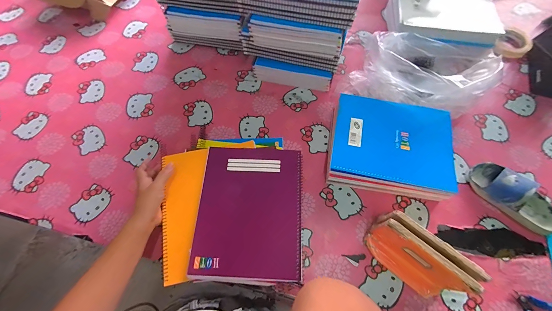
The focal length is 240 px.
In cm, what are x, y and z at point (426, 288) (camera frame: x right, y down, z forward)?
(27.8, 24.6, 43.7)

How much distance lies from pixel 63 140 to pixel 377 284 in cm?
80.1

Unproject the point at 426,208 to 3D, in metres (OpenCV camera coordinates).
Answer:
(0.331, 0.117, 0.518)

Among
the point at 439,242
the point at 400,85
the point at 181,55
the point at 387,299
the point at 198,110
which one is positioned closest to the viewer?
the point at 439,242

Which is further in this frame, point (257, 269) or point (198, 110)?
point (198, 110)

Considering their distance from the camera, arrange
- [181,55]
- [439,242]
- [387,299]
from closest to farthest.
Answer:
[439,242] → [387,299] → [181,55]

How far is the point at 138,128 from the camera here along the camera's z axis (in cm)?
61.2

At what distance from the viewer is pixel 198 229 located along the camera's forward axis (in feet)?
1.454

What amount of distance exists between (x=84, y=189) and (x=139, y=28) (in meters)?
0.547

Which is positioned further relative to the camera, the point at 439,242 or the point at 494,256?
the point at 494,256

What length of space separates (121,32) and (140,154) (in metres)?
0.467

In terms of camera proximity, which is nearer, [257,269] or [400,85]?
[257,269]

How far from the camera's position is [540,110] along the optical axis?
62.0 cm

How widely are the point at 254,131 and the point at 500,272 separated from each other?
23.29 inches

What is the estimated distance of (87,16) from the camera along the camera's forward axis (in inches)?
31.05

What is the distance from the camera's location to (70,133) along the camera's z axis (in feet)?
1.993

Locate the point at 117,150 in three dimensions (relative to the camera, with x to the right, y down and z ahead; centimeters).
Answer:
(-39.2, -1.3, 58.6)

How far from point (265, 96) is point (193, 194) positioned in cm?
33.2

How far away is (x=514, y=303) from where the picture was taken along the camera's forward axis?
1.451 ft

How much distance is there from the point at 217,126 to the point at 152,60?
0.325m

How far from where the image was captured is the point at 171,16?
645mm

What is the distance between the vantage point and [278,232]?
44.3cm

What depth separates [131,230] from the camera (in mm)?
396
